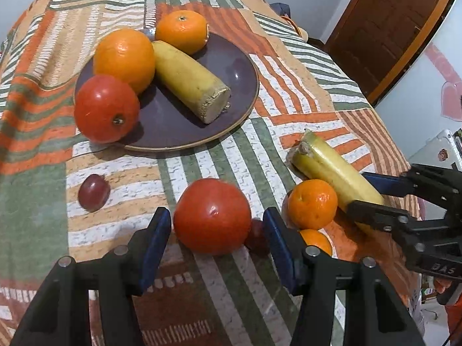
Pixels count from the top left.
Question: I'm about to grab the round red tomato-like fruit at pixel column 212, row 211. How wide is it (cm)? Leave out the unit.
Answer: 4.2

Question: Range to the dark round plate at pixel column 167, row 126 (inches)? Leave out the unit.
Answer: 6.5

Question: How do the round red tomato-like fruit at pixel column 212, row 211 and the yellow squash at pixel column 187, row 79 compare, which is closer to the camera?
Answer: round red tomato-like fruit

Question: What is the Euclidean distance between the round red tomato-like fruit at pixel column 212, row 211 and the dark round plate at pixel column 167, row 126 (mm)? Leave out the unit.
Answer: 92

